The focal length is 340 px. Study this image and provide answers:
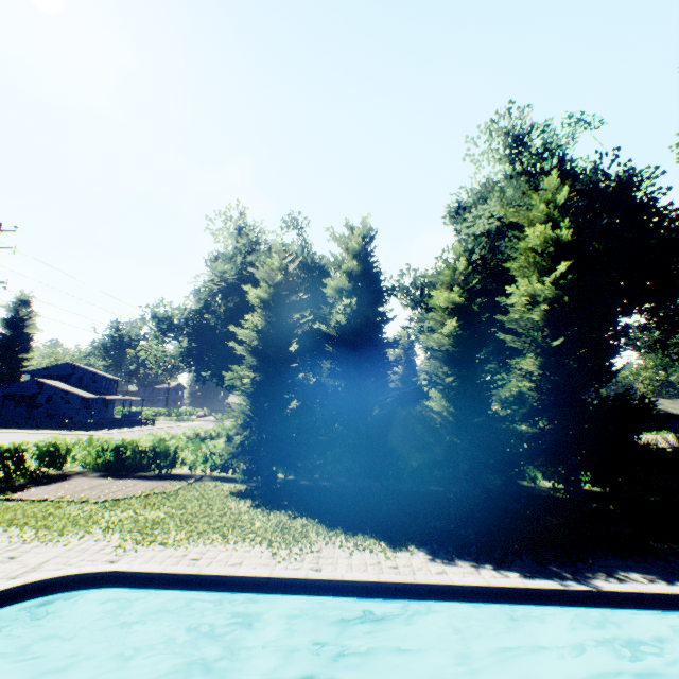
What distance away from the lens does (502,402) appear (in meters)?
16.5

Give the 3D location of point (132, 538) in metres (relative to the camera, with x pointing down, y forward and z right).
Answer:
(5.68, 9.69, -5.92)

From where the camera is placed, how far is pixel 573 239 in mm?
16688

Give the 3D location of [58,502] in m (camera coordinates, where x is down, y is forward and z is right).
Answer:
(6.06, 12.64, -10.45)

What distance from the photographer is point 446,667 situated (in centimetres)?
743

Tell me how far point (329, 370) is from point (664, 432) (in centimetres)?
4662

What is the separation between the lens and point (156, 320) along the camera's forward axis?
32875 mm

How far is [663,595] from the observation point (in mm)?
7617

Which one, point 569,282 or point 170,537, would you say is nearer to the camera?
point 170,537

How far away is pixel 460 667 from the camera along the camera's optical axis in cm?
743

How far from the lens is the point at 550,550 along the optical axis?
9758 millimetres

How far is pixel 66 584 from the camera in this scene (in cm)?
761

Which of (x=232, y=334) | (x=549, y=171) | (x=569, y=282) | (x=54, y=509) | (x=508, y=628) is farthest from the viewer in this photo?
(x=232, y=334)

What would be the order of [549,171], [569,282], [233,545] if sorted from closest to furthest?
[233,545], [569,282], [549,171]

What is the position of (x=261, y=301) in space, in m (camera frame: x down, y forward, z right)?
(-1.97, 17.78, -4.08)

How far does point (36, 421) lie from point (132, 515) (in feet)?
142

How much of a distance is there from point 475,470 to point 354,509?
5.90 meters

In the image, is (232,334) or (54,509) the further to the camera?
(232,334)

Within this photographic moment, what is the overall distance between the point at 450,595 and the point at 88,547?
9.31 metres

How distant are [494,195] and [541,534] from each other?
2153 centimetres

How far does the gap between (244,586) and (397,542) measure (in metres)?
4.52

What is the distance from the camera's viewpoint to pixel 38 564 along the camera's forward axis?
8047 mm
